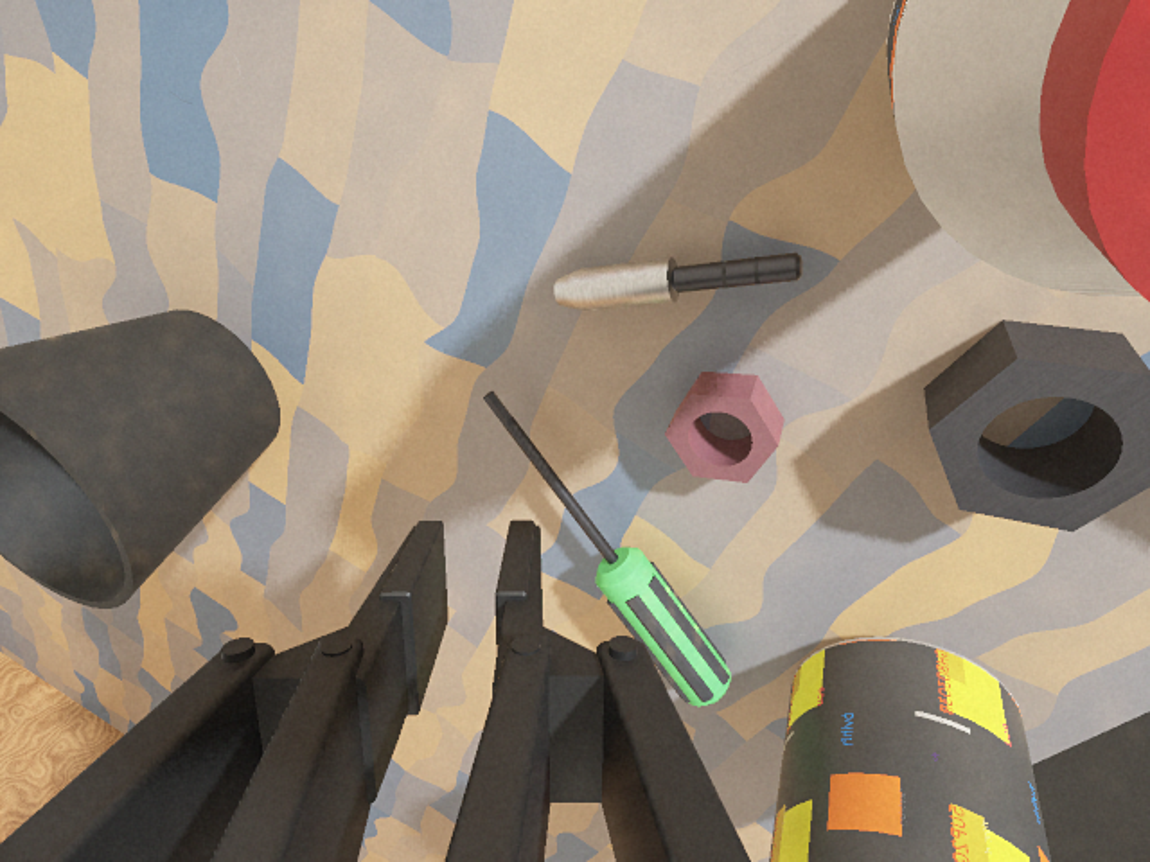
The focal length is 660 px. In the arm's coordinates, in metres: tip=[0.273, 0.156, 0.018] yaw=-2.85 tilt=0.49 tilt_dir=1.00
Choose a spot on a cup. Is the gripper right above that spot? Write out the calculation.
Cup: at (126, 444)
Where the gripper would land: (575, 433)
Gap right in the picture ≈ -0.115 m
Gap up in the picture ≈ 0.005 m
Picture right, in the arm's axes = (cos(yaw), sin(yaw)) = (cos(-2.85), sin(-2.85)) = (-0.958, -0.287)
Picture up, in the arm's axes = (-sin(yaw), cos(yaw)) = (0.287, -0.958)
Move = gap right * picture right + gap up * picture up = -0.115 * (-0.958, -0.287) + 0.005 * (0.287, -0.958) = (0.112, 0.028) m
Target = tip + move = (0.273, 0.156) + (0.112, 0.028) = (0.385, 0.184) m
Length of the move = sqrt(0.112^2 + 0.028^2) = 0.115 m
Lined up (within 0.02 m)? 0.115 >= 0.02, so no
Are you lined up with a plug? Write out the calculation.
Plug: at (667, 281)
Where the gripper would land: (575, 433)
Gap right in the picture ≈ 0.028 m
Gap up in the picture ≈ 0.057 m
Picture right, in the arm's axes = (cos(yaw), sin(yaw)) = (cos(-2.85), sin(-2.85)) = (-0.958, -0.287)
Picture up, in the arm's axes = (-sin(yaw), cos(yaw)) = (0.287, -0.958)
Move = gap right * picture right + gap up * picture up = 0.028 * (-0.958, -0.287) + 0.057 * (0.287, -0.958) = (-0.010, -0.063) m
Target = tip + move = (0.273, 0.156) + (-0.010, -0.063) = (0.263, 0.093) m
Length of the move = sqrt((-0.010)^2 + (-0.063)^2) = 0.064 m
Lined up (within 0.02 m)? 0.064 >= 0.02, so no
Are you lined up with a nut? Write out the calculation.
Nut: at (723, 451)
Where the gripper would land: (575, 433)
Gap right in the picture ≈ 0.047 m
Gap up in the picture ≈ 0.009 m, after correcting for the viewing angle (in raw pixels, the point is below the landing spot)
Picture right, in the arm's axes = (cos(yaw), sin(yaw)) = (cos(-2.85), sin(-2.85)) = (-0.958, -0.287)
Picture up, in the arm's axes = (-sin(yaw), cos(yaw)) = (0.287, -0.958)
Move = gap right * picture right + gap up * picture up = 0.047 * (-0.958, -0.287) + 0.009 * (0.287, -0.958) = (-0.042, -0.022) m
Target = tip + move = (0.273, 0.156) + (-0.042, -0.022) = (0.231, 0.134) m
Length of the move = sqrt((-0.042)^2 + (-0.022)^2) = 0.047 m
Lined up (within 0.02 m)? 0.047 >= 0.02, so no
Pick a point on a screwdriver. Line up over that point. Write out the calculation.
Screwdriver: at (640, 595)
Where the gripper would land: (575, 433)
Gap right in the picture ≈ 0.029 m
Gap up in the picture ≈ -0.044 m
Picture right, in the arm's axes = (cos(yaw), sin(yaw)) = (cos(-2.85), sin(-2.85)) = (-0.958, -0.287)
Picture up, in the arm's axes = (-sin(yaw), cos(yaw)) = (0.287, -0.958)
Move = gap right * picture right + gap up * picture up = 0.029 * (-0.958, -0.287) + (-0.044) * (0.287, -0.958) = (-0.040, 0.034) m
Target = tip + move = (0.273, 0.156) + (-0.040, 0.034) = (0.233, 0.190) m
Length of the move = sqrt((-0.040)^2 + 0.034^2) = 0.052 m
Lined up before moving (within 0.02 m)? 0.052 >= 0.02, so no
